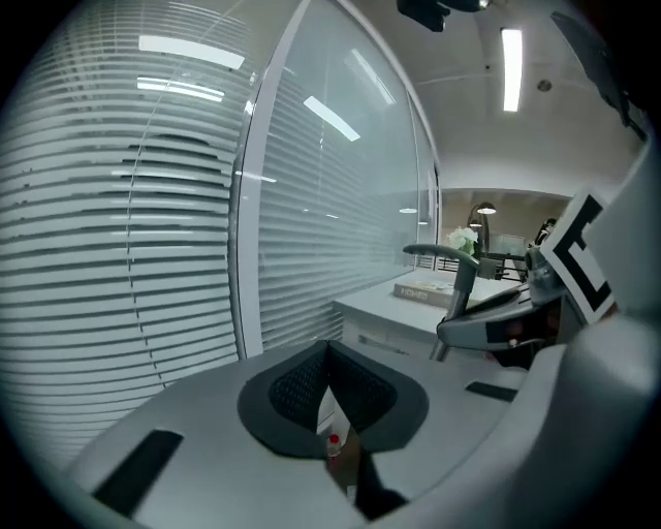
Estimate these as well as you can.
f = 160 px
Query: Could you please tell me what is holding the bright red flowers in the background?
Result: The flowers are white, not red.
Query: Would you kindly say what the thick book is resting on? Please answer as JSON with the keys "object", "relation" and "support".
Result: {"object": "thick book", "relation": "on", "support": "white cabinet"}
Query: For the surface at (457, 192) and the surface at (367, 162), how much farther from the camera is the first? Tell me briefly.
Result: Close to 171.4 cm.
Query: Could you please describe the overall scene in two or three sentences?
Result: This is a wide fisheye view of a bright indoor room that looks like an office, with glass panels and horizontal blinds on the left. A grey gripper with dark textured fingers fills the lower part of the view, and another grey device with a black-and-white marker is on the right. Furniture and a lamp can be seen further back, with lights on the ceiling.
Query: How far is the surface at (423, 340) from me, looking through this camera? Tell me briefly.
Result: 24.0 cm, roughly.
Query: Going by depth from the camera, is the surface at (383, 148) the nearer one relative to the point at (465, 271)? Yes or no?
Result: No
